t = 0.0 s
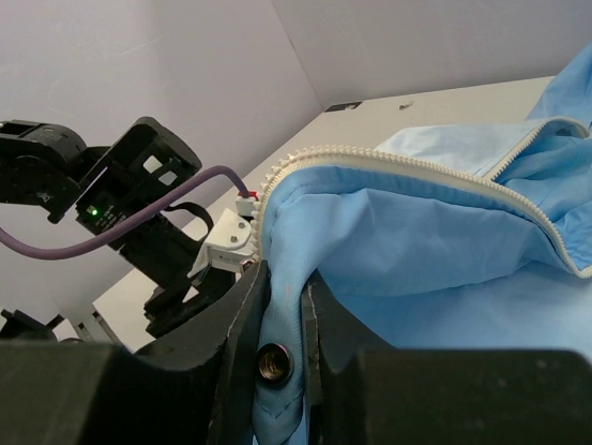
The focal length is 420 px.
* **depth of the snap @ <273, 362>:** 4.1 inches
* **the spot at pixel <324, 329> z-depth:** 3.5 inches
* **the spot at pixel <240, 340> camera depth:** 3.3 inches
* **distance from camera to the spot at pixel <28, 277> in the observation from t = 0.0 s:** 28.8 inches
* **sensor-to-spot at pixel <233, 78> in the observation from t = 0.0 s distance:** 36.3 inches
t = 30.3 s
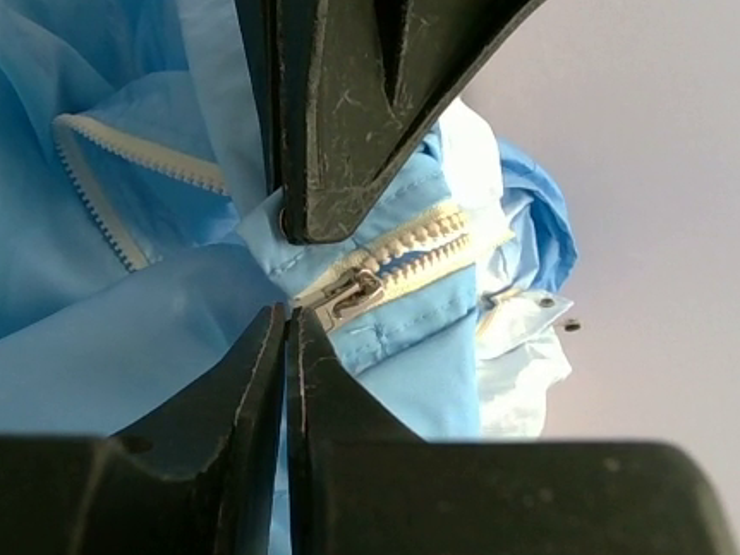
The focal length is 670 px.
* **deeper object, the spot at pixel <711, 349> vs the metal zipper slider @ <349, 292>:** the spot at pixel <711, 349>
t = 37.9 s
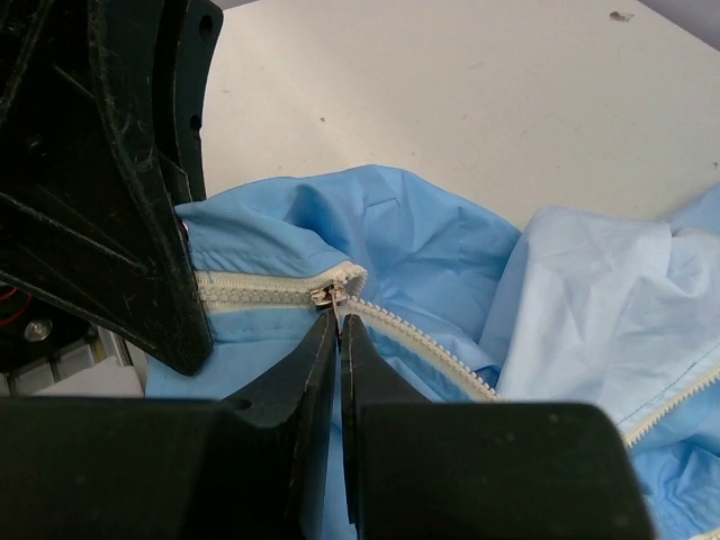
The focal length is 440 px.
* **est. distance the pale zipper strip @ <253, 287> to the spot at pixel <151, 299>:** 1.3 inches
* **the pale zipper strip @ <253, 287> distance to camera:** 5.9 inches
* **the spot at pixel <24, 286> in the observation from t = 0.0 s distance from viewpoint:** 28.7 inches
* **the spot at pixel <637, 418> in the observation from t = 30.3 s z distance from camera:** 32.6 inches
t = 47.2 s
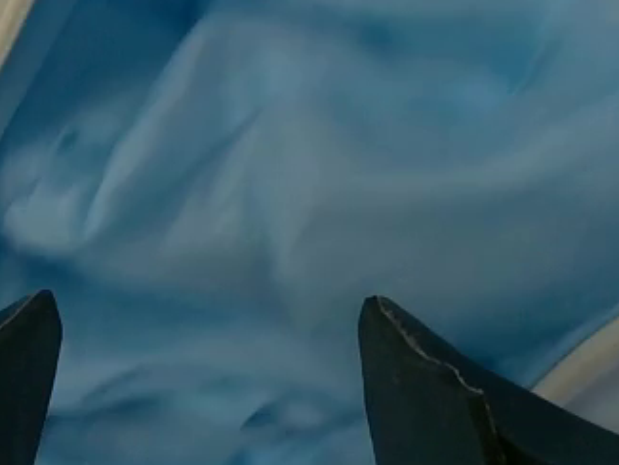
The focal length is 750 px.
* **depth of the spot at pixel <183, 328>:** 8.6 inches
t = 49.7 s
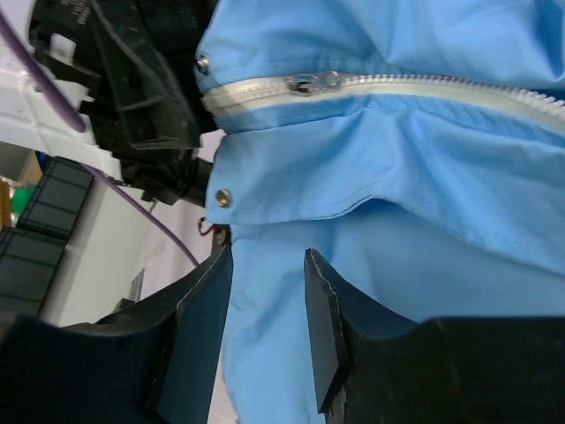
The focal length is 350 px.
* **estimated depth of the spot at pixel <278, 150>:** 6.9 inches
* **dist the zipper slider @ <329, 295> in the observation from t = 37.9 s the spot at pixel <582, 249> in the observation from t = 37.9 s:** 6.8 inches
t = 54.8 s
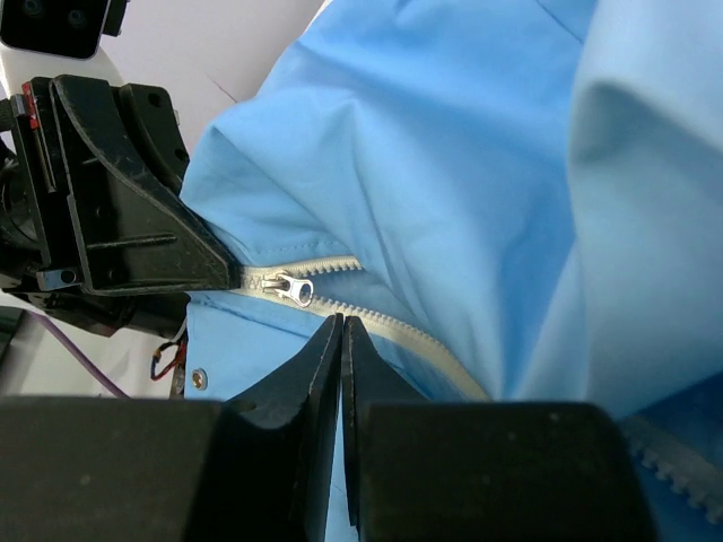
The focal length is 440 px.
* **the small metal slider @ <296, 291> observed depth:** 7.2 inches
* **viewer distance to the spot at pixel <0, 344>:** 78.0 inches
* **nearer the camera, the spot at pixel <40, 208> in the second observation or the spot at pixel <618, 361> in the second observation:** the spot at pixel <40, 208> in the second observation
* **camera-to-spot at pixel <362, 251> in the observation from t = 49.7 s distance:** 8.0 inches
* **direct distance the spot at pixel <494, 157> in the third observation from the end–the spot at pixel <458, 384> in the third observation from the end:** 4.2 inches
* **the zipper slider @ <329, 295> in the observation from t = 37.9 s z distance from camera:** 6.1 inches
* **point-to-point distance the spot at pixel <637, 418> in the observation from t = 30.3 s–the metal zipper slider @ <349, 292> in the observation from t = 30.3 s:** 30.1 inches
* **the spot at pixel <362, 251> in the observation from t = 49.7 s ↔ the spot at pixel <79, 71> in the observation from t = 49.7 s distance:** 10.2 inches
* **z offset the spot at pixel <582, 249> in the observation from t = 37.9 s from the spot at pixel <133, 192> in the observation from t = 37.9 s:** 5.1 inches
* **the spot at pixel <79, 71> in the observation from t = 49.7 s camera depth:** 10.8 inches
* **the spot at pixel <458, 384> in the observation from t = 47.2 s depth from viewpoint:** 4.0 inches
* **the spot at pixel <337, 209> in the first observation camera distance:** 5.9 inches
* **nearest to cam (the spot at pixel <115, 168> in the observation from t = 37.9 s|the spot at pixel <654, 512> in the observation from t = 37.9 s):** the spot at pixel <115, 168> in the observation from t = 37.9 s
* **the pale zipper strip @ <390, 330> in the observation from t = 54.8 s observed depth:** 6.1 inches
